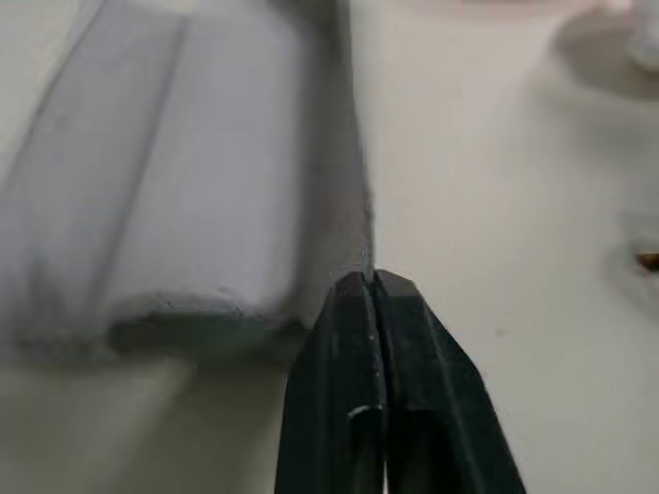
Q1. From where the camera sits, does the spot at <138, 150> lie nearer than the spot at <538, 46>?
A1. Yes.

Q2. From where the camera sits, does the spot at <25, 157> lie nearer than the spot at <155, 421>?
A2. No.

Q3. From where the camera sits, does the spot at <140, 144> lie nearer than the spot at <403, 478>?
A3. No.

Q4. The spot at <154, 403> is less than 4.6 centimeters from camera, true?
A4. No.

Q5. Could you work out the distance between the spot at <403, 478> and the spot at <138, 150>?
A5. About 13.8 centimeters.

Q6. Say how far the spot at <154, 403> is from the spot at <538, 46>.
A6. About 21.5 centimeters.

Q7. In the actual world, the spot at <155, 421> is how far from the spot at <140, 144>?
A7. About 9.8 centimeters.

